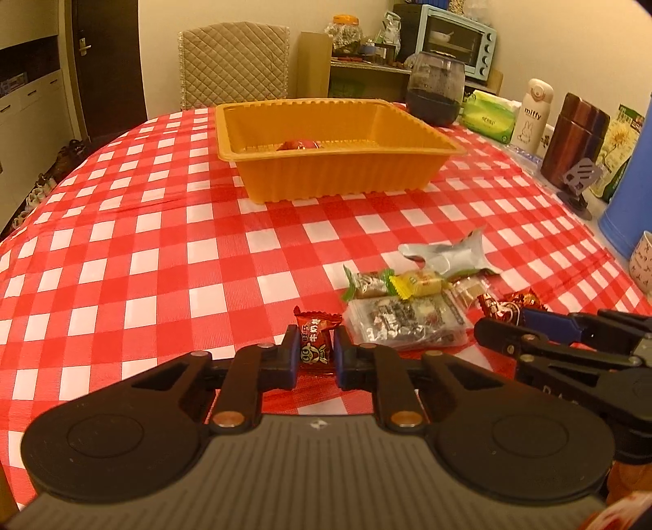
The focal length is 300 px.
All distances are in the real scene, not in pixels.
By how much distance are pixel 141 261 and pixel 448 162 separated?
442mm

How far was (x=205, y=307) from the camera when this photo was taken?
0.704 feet

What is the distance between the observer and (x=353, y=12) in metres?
1.098

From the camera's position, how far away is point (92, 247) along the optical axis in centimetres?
24.5

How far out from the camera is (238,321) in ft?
0.684

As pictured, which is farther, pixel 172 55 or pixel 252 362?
pixel 172 55

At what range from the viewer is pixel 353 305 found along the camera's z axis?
0.677 feet

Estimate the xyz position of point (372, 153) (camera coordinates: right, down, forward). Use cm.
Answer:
(5.2, -10.0, 27.9)

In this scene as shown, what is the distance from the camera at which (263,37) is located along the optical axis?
0.946m

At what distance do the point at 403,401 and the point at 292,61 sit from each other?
4.932 ft

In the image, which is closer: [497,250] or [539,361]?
[539,361]

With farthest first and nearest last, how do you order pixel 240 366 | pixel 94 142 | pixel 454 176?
pixel 94 142 → pixel 454 176 → pixel 240 366

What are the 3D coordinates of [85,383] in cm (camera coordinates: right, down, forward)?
(-16.2, 8.8, 15.2)

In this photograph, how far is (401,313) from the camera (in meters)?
0.197

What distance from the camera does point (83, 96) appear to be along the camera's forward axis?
6.663 feet

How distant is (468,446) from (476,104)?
78.2 cm

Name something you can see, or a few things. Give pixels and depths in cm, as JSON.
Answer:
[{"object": "small red candy", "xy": [316, 340], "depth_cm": 13.9}, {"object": "orange tray", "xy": [326, 179], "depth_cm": 30.4}]

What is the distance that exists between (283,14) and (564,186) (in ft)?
4.259
